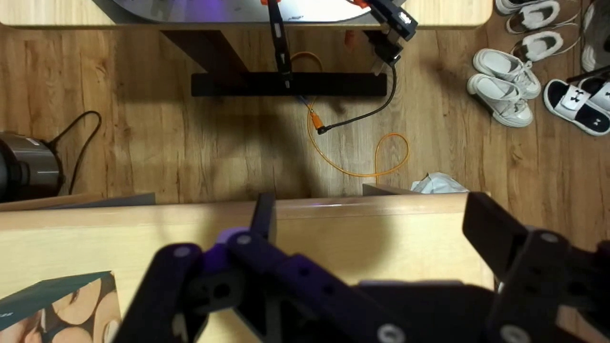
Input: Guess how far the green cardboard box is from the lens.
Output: 0.426 m
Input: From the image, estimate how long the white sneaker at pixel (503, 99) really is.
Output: 0.253 m
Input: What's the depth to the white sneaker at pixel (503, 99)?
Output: 1.192 m
